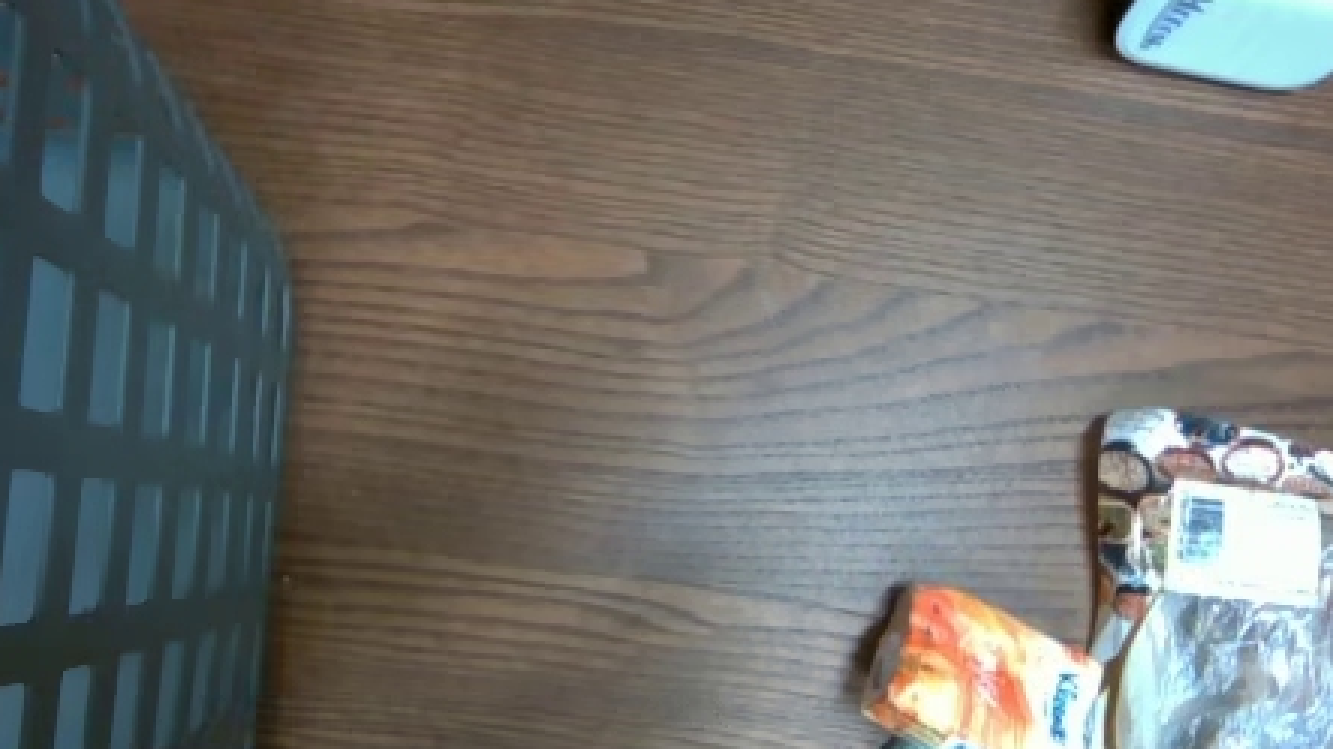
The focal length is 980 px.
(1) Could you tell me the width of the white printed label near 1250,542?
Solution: 4.9 cm
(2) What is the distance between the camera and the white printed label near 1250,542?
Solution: 34.1 cm
